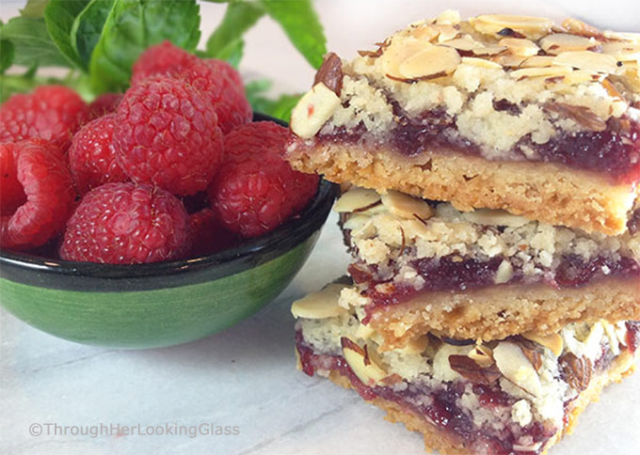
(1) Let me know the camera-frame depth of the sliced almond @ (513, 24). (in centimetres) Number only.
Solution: 21
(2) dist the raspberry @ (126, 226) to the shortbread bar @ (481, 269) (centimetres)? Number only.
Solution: 6
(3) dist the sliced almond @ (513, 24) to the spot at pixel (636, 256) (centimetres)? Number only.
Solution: 5
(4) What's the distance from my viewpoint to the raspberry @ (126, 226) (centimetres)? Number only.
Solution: 20
